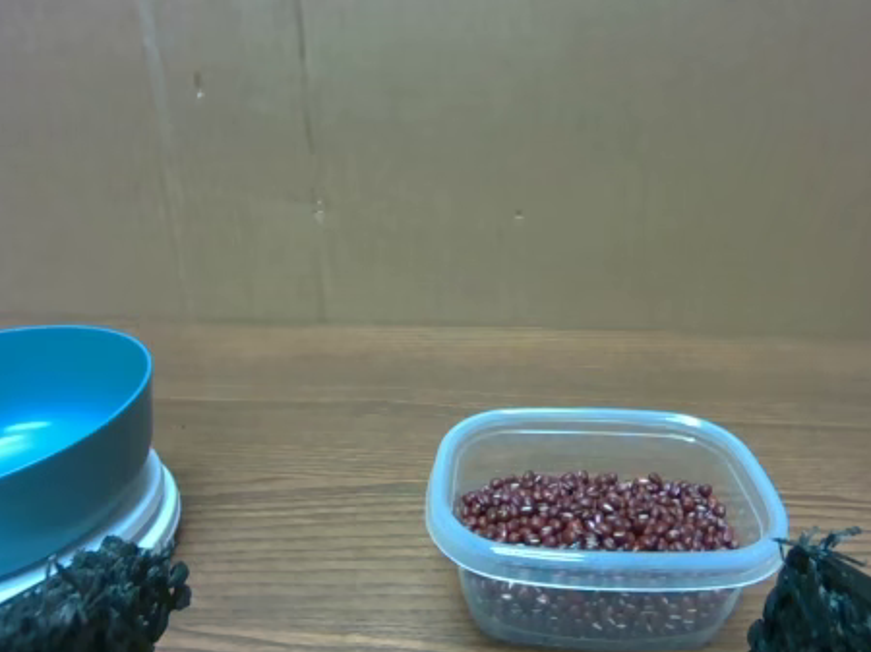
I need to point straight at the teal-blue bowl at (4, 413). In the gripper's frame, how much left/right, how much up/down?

28.2 centimeters to the left; 12.0 centimeters down

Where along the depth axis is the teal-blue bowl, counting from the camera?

37.1 centimeters

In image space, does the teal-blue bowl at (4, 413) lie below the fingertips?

no

